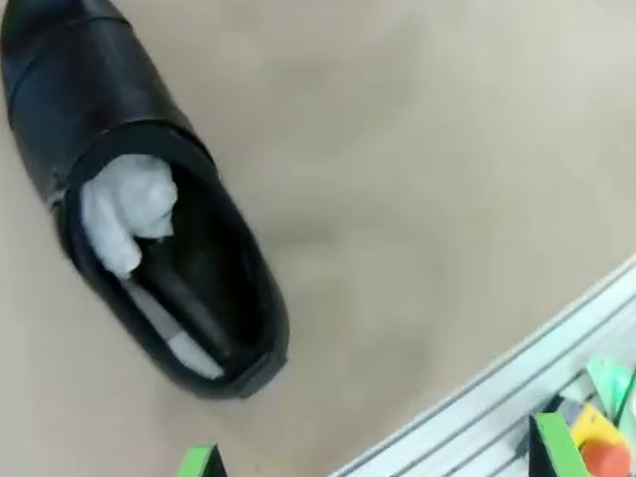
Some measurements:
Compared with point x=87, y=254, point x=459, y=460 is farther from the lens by 25.1 cm.
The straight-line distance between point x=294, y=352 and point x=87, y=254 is 14.0 cm.
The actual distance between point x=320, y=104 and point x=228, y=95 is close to 5.6 cm.
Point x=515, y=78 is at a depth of 36.5 cm.
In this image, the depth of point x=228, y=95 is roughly 32.5 cm.
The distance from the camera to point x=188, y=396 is 30.9 cm.
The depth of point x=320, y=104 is 33.6 cm.
